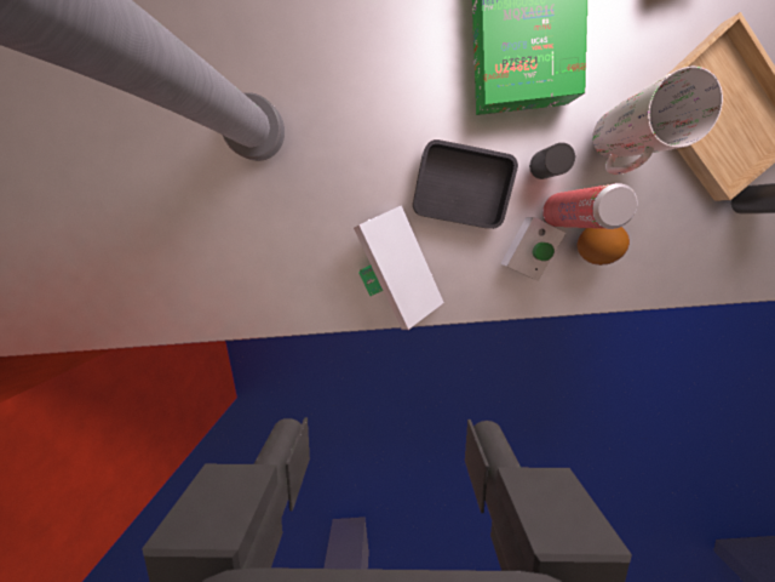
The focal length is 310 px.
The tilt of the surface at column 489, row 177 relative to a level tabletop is 0°.
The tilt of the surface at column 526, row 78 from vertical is 90°.
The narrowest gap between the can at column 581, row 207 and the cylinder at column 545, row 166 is 27 mm.
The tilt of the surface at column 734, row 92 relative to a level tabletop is 0°.
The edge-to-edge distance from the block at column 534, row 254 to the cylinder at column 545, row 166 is 60 mm.
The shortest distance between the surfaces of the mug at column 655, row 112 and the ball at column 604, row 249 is 68 mm.
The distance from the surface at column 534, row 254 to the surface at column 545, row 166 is 126 mm.
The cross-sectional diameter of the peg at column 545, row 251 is 29 mm.
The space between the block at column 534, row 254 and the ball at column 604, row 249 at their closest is 24 mm.
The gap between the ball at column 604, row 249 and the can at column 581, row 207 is 18 mm.
